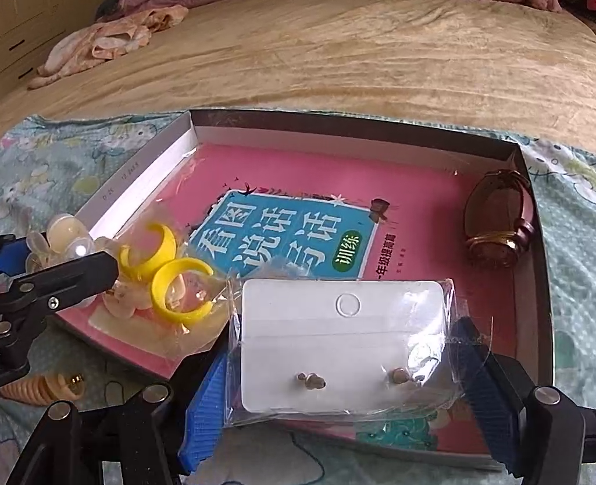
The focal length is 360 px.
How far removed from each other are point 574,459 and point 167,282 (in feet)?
0.593

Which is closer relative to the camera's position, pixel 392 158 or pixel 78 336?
pixel 78 336

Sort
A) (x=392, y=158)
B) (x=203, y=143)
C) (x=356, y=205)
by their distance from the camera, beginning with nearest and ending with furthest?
(x=356, y=205), (x=392, y=158), (x=203, y=143)

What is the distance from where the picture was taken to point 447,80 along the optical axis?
1.325ft

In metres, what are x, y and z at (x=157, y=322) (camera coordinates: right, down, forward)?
(-0.087, 0.048, 0.202)

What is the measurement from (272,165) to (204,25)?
771 mm

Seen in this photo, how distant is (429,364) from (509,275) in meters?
0.129

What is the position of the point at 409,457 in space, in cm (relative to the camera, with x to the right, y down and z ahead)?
(4.3, 9.0, 12.3)

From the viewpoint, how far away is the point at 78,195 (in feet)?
1.001

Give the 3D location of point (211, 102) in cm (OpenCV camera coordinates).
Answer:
(-11.1, -17.2, 41.3)

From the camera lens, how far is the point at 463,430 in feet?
0.447

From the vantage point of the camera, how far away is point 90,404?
0.168 metres

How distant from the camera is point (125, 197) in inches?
10.72

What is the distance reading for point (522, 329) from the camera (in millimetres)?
156

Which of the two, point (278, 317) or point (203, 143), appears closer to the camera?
point (278, 317)

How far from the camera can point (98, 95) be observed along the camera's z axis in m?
0.538

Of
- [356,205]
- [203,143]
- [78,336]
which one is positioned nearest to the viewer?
[78,336]

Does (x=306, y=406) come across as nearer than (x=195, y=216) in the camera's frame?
Yes

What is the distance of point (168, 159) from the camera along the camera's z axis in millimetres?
311

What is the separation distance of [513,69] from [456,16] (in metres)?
0.361

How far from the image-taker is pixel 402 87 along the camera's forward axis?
1.268 feet

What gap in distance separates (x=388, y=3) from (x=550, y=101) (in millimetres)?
633

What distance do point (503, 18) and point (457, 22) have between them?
0.196m
